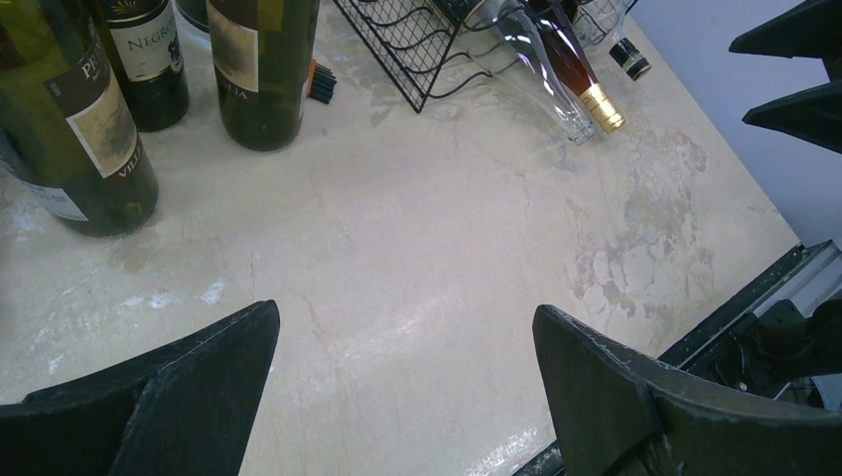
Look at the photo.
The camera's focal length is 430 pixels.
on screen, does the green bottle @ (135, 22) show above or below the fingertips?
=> above
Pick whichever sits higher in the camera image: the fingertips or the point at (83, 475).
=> the fingertips
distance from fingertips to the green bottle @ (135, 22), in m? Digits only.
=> 0.285
